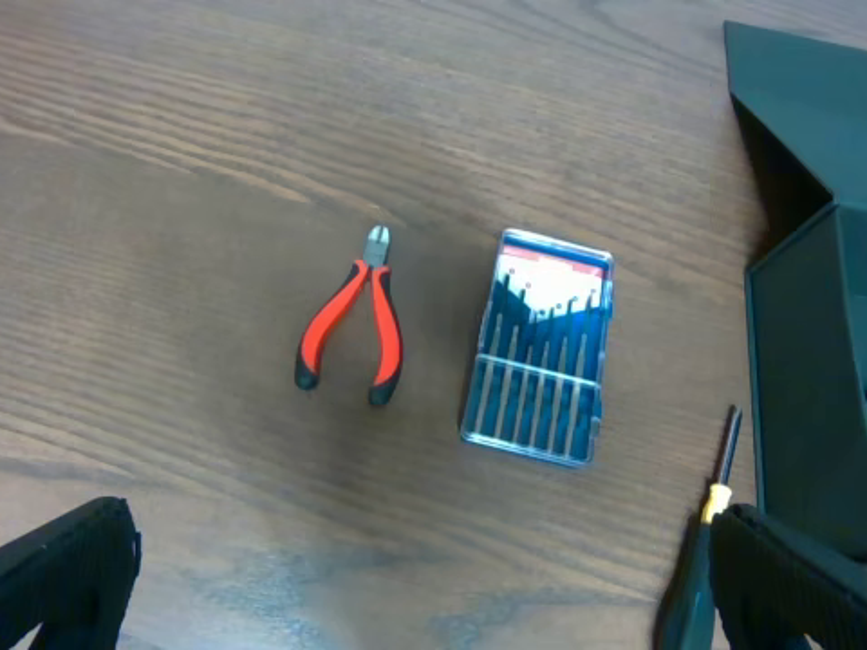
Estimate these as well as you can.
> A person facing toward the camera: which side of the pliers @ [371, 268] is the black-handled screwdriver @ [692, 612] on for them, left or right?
left
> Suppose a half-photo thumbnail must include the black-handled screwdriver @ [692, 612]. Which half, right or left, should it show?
right
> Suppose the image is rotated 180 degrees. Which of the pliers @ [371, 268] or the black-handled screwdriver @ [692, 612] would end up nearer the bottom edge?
the pliers
